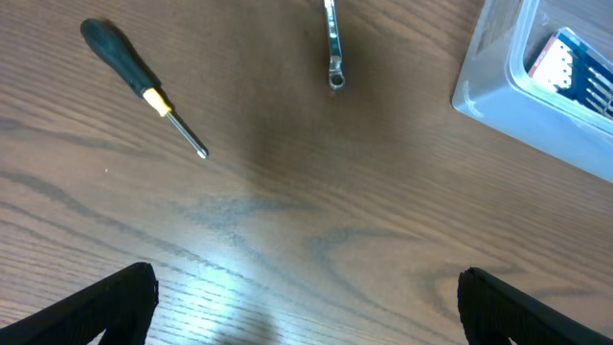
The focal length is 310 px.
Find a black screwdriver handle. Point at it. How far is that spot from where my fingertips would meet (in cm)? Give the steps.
Where the fingertips would meet: at (305, 282), depth ≈ 9.5 cm
Black screwdriver handle: at (101, 34), depth ≈ 25.6 cm
Forward = object depth - fingertip depth = 25.6 - 9.5 = 16.1 cm
Right of the fingertips ≈ -17.2 cm
Down from the fingertips ≈ -14.9 cm
Straight-line distance = sqrt(forward^2 + right^2 + down^2) = sqrt(16.1^2 + (-17.2)^2 + (-14.9)^2) = 27.9 cm
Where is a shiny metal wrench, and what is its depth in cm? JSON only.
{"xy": [335, 75], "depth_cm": 29.2}
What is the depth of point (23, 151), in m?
0.26
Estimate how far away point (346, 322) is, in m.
0.28
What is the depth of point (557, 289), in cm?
31.4
